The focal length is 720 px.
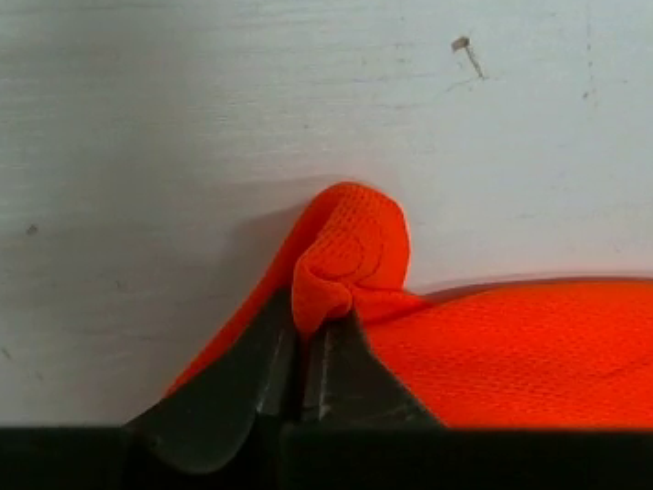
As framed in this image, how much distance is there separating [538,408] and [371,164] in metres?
0.07

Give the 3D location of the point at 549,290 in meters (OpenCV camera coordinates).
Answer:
(0.052, 0.011, 0.167)

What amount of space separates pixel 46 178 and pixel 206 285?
37 mm

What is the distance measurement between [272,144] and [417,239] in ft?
0.13

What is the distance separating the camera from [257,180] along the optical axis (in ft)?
0.46

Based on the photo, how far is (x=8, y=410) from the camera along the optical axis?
0.475 ft

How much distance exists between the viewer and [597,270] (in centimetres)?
17.3

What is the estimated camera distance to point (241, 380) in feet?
0.32

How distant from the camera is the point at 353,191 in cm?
14.2

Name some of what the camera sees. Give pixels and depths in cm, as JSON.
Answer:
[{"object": "fabric", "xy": [353, 250], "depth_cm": 14.2}]

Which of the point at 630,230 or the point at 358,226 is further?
the point at 630,230

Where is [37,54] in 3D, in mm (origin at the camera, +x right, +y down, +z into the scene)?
(-48, -31, 118)

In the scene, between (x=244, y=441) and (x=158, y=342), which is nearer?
(x=244, y=441)

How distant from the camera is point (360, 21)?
5.16 inches

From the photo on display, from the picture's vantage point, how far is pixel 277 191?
0.14 metres

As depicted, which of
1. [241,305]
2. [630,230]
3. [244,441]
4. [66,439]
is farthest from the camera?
[630,230]

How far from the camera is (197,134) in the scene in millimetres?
132
